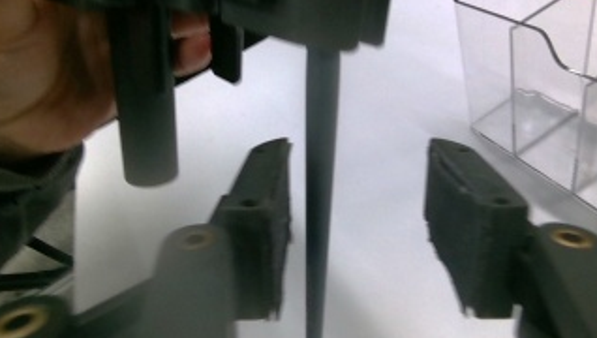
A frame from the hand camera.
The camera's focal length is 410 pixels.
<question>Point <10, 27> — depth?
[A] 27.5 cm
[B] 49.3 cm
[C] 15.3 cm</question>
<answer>C</answer>
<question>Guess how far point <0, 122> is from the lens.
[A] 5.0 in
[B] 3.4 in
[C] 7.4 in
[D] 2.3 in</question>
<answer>C</answer>
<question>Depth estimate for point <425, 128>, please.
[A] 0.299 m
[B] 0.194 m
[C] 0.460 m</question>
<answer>A</answer>
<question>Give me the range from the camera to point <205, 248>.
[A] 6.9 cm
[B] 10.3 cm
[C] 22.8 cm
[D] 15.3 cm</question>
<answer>A</answer>
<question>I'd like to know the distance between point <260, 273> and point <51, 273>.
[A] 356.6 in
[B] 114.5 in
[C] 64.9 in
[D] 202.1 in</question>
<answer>C</answer>
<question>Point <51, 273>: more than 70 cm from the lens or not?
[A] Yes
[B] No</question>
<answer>A</answer>
